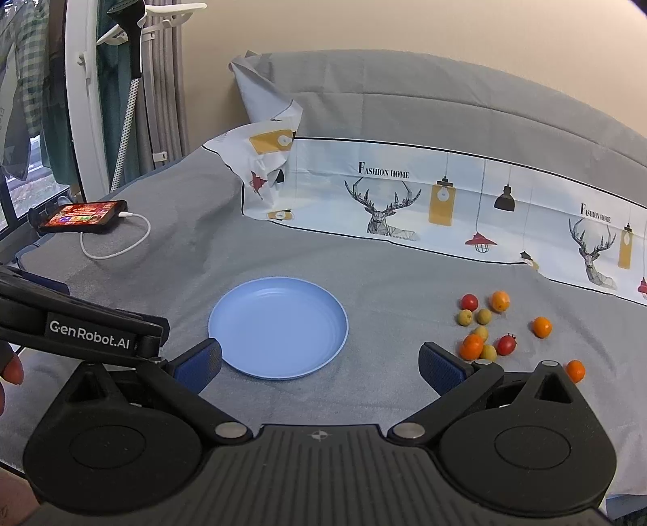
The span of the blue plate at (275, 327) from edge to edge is 19.6 cm.
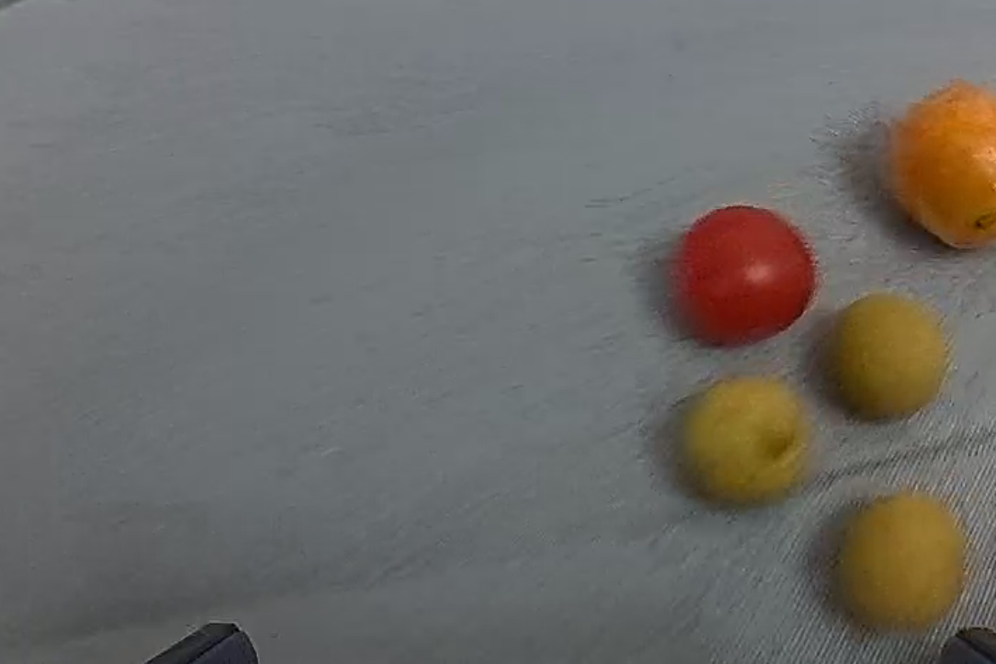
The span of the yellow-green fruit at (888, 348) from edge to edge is 2.6 cm.
